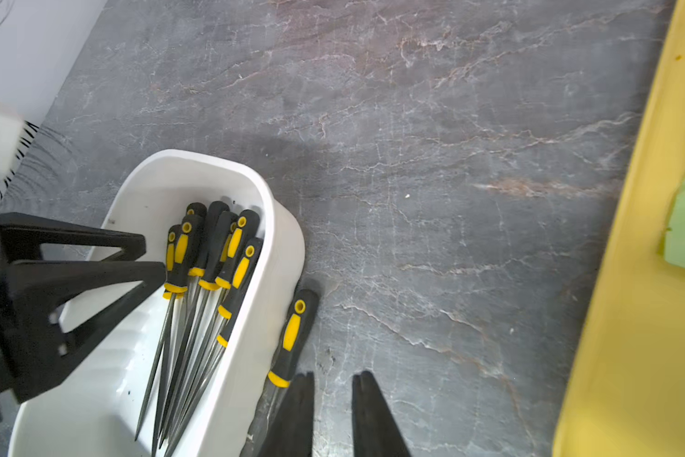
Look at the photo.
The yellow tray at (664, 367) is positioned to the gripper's right.
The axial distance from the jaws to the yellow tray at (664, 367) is 3.5 centimetres.
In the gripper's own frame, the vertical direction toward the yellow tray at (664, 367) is down.
